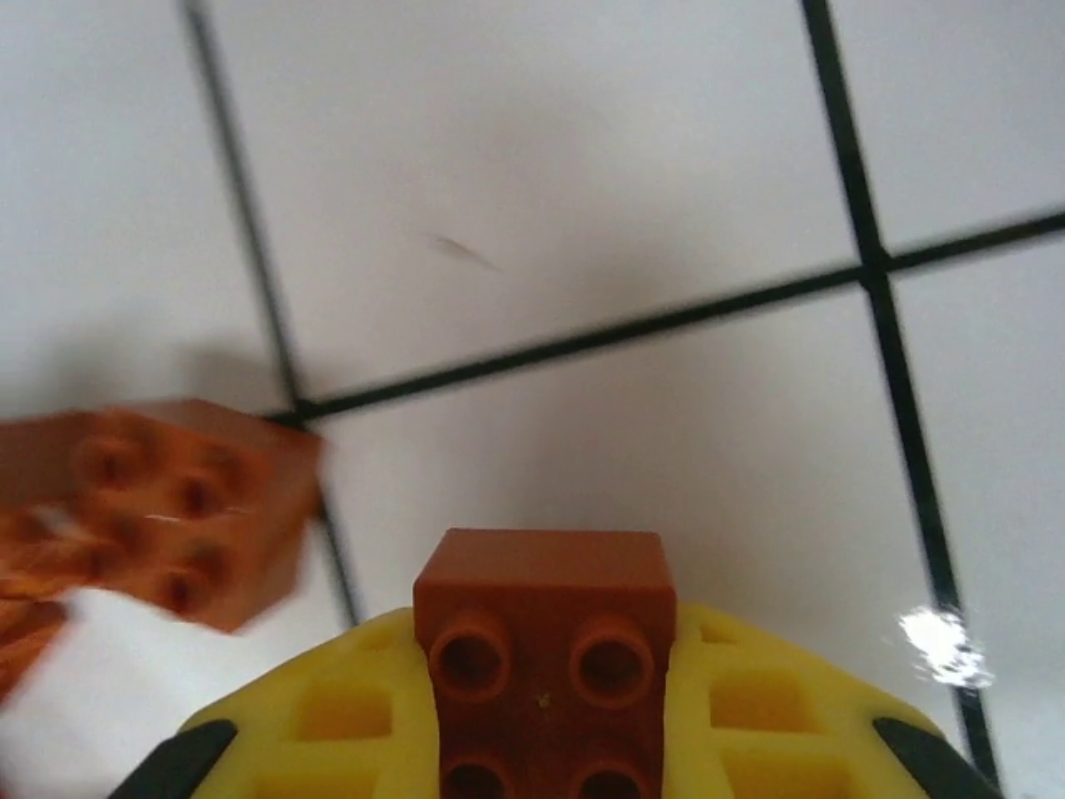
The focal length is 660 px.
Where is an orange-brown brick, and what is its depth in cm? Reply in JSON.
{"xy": [546, 633], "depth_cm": 7.4}
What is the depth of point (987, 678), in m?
0.10
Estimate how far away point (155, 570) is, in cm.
10.5
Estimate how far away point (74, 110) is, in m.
0.12
